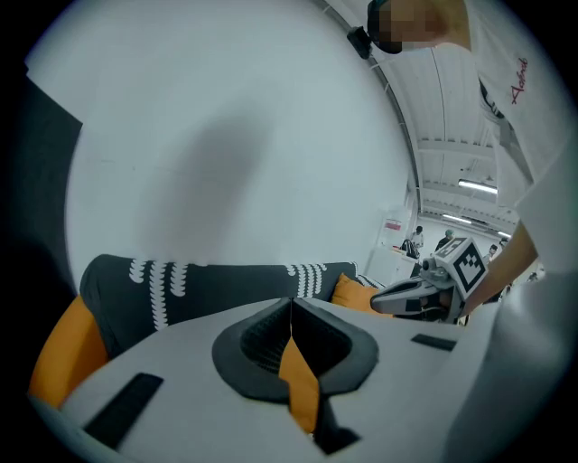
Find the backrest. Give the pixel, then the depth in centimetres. (227, 279), 45.0 cm
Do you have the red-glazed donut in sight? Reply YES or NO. NO
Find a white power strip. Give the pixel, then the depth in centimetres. The camera can't see the white power strip from here.
